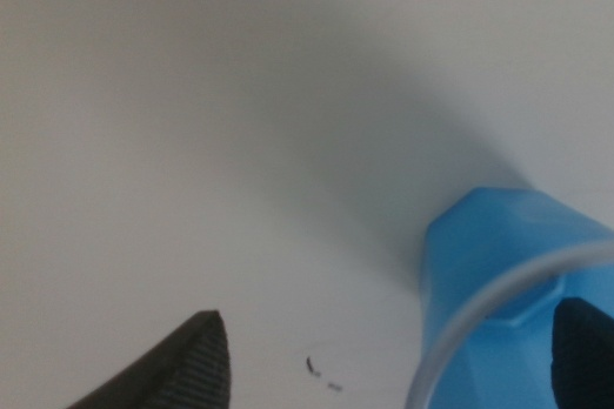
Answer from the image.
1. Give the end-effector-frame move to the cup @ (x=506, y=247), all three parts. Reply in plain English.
37 millimeters to the right, 1 millimeter up and 53 millimeters forward, gripper frame.
